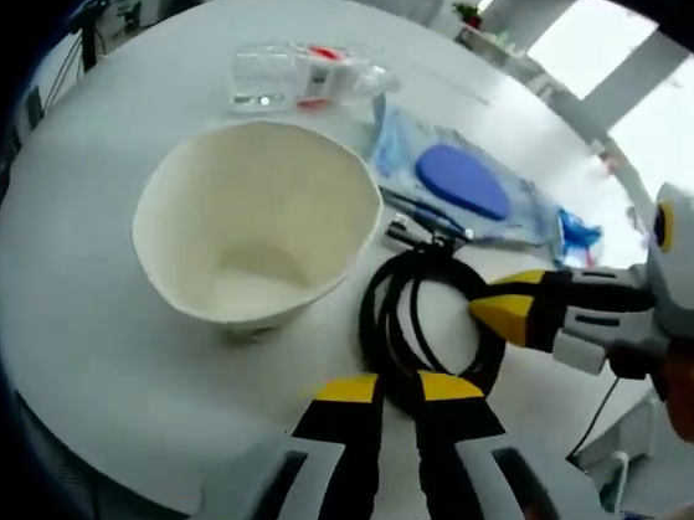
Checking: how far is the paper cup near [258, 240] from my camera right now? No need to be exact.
14 centimetres from the camera.
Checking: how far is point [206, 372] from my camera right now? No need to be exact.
11 centimetres from the camera.
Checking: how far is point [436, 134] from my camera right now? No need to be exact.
24 centimetres from the camera.
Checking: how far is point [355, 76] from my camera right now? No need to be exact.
20 centimetres from the camera.
